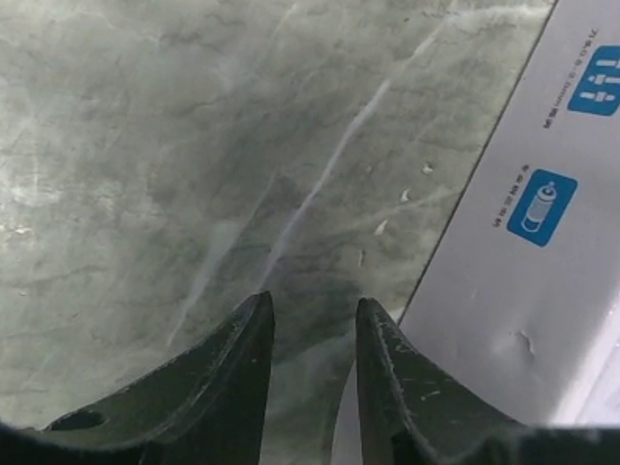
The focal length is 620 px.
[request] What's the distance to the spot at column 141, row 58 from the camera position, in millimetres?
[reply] Close to 129 mm.
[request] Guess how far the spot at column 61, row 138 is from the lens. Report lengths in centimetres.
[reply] Roughly 12.9 cm.
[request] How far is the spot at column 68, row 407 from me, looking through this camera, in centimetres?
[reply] I'd say 14.6 cm.
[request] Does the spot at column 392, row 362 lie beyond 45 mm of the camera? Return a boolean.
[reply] true
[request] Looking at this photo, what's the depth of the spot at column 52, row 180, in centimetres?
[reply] Approximately 13.0 cm.
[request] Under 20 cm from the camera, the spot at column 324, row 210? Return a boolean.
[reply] true
